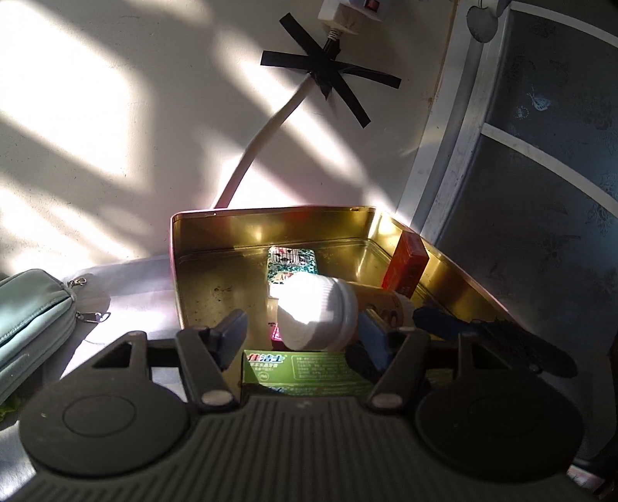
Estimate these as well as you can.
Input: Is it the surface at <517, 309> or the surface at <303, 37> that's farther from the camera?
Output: the surface at <517, 309>
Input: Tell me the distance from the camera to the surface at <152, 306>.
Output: 0.268 m
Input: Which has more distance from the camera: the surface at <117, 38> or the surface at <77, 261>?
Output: the surface at <77, 261>
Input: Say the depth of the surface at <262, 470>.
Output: 0.040 m
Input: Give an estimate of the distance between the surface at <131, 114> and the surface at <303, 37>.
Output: 0.215 m
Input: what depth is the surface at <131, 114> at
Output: 0.237 m
